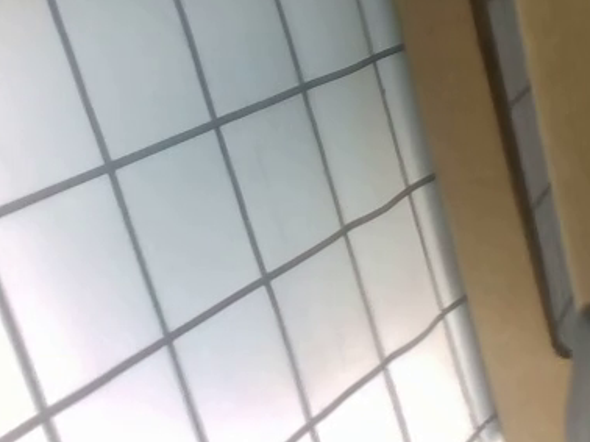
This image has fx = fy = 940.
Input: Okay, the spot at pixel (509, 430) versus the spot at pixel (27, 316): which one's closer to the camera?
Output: spot at pixel (27, 316)
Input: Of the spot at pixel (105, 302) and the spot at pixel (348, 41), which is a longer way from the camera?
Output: spot at pixel (348, 41)
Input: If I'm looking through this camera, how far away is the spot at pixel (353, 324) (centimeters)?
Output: 30.8
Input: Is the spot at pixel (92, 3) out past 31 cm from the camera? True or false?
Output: false
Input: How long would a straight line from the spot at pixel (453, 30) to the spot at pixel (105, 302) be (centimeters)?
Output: 15.4
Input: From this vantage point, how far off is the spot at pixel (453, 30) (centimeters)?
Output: 31.8
